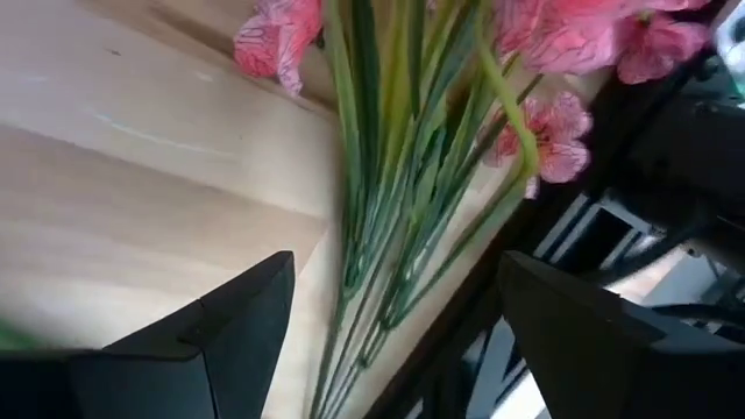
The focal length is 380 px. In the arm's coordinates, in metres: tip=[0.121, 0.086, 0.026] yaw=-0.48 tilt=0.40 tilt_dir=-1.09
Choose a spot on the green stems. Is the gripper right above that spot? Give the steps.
Green stems: at (373, 221)
Spot straight below the gripper: (376, 218)
Gap right in the picture ≈ -0.002 m
Gap up in the picture ≈ -0.001 m
Picture right, in the arm's axes = (cos(yaw), sin(yaw)) = (cos(-0.48), sin(-0.48)) = (0.887, -0.462)
Picture up, in the arm's axes = (-sin(yaw), cos(yaw)) = (0.462, 0.887)
Move = gap right × picture right + gap up × picture up = -0.002 × (0.887, -0.462) + (-0.001) × (0.462, 0.887) = (-0.002, 0.000) m
New position = tip + move = (0.121, 0.086) + (-0.002, 0.000) = (0.119, 0.086) m
Distance to move = √((-0.002)² + 0.000²) = 0.002 m
Lined up (within 0.02 m)? 0.002 < 0.02, so yes
